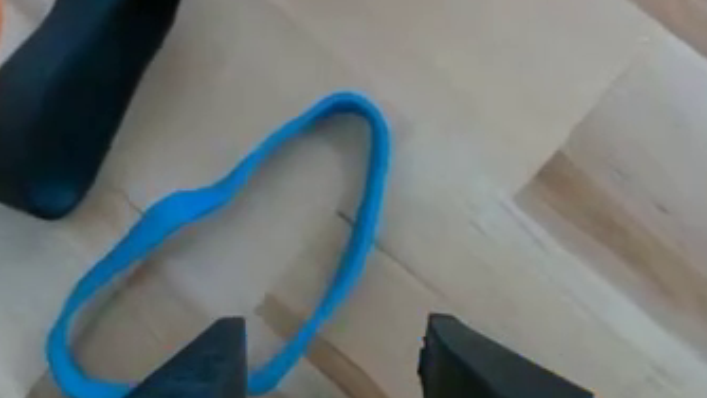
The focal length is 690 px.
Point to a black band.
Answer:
(64, 66)

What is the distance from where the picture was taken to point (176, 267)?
12.5 cm

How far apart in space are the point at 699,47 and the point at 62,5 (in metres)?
0.115

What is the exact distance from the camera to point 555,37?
0.134m

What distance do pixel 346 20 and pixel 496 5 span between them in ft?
0.093

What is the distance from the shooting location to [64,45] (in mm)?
110

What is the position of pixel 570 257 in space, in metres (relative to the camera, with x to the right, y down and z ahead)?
(0.039, 0.011, 0.128)

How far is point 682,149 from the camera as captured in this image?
0.132 metres

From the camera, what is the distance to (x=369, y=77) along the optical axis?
0.132 meters

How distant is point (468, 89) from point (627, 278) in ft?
0.145

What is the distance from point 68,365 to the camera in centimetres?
12.0

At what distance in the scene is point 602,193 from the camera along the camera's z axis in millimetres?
130

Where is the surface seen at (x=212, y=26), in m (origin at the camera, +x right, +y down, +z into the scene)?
(-0.027, -0.033, 0.132)

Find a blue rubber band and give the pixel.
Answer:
(225, 248)

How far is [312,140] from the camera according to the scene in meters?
0.130

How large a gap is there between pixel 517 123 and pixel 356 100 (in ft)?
0.098
